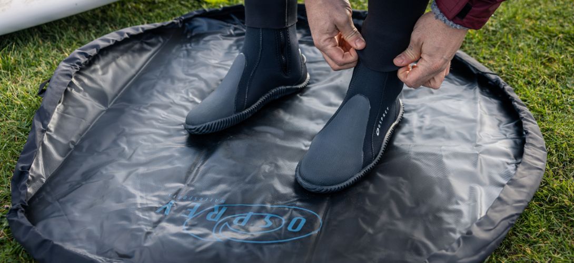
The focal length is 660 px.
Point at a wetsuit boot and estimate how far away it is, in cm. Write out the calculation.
Location: (353, 133)
Opposite edges: (314, 191), (395, 71)
Apparent size = sqrt((395 - 314)^2 + (191 - 71)^2) = 145 px
Real size ≈ 26.4 cm
Depth = focal length * real size / apparent size = 660 * 26.4 / 145 = 120.2 cm
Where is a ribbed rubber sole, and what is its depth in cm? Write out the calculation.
Location: (246, 112)
Opposite edges: (190, 133), (310, 78)
Apparent size = sqrt((310 - 190)^2 + (133 - 78)^2) = 132 px
Real size ≈ 26.6 cm
Depth = focal length * real size / apparent size = 660 * 26.6 / 132 = 133.0 cm
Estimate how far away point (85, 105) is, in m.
1.37
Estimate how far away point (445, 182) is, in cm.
119.9
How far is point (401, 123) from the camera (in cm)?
134.7
